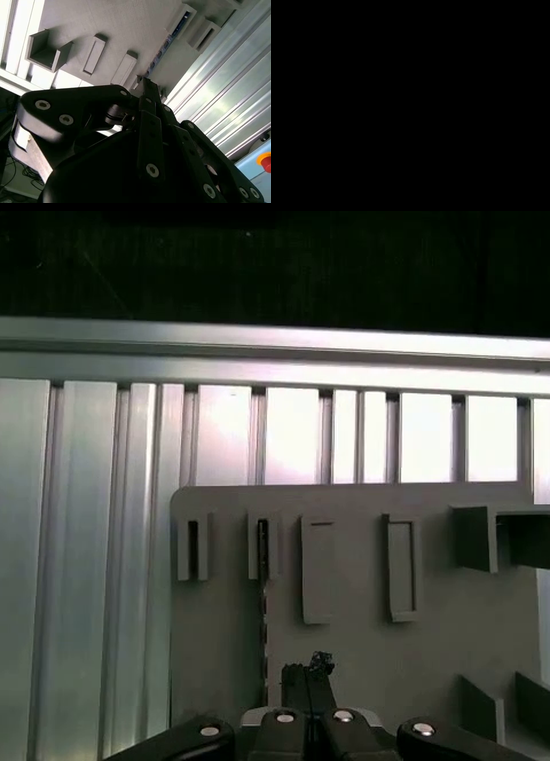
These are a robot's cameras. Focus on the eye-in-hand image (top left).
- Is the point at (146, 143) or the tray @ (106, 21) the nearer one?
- the point at (146, 143)
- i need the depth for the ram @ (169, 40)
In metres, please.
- around 0.21 metres
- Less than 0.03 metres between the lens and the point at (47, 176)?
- no
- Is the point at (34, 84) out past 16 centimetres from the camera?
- yes
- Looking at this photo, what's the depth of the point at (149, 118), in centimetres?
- around 10 centimetres
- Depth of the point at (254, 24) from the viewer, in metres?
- around 0.21 metres
